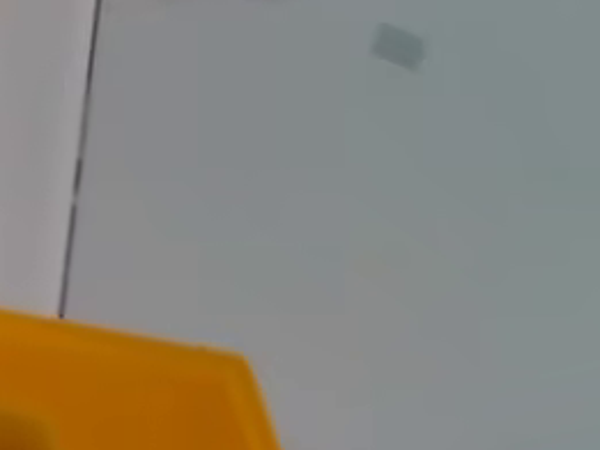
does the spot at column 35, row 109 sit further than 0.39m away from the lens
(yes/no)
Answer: yes
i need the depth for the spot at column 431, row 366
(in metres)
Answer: About 0.808m.
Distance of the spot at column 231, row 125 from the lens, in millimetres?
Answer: Somewhere near 829mm.
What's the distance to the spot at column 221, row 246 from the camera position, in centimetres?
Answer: Roughly 83.6cm.
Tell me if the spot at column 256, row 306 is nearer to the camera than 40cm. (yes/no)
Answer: no
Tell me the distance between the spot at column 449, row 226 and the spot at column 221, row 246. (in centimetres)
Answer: Around 13.8cm, point to point.
